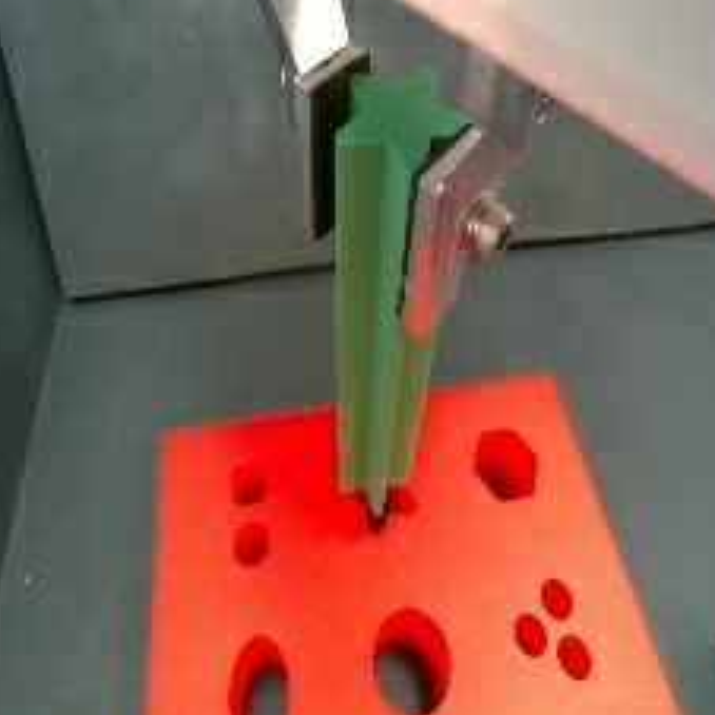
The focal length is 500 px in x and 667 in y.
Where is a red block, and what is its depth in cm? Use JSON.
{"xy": [498, 567], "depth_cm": 24.4}
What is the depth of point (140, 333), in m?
0.375
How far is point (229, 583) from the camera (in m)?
0.238
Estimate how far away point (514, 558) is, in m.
0.246
